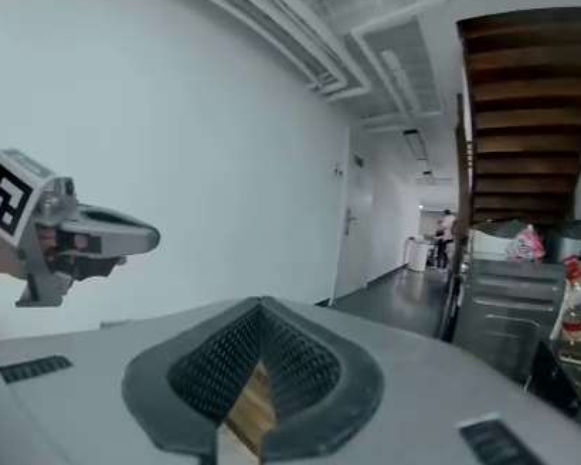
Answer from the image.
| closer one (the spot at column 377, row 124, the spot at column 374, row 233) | The spot at column 377, row 124. |
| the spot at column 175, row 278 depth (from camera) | 112 cm. |
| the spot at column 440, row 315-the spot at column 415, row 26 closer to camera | The spot at column 415, row 26. |
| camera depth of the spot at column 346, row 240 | 262 cm. |
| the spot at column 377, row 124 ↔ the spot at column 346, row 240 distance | 168 cm. |
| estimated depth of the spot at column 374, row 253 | 348 cm. |
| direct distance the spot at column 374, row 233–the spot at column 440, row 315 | 150 cm. |
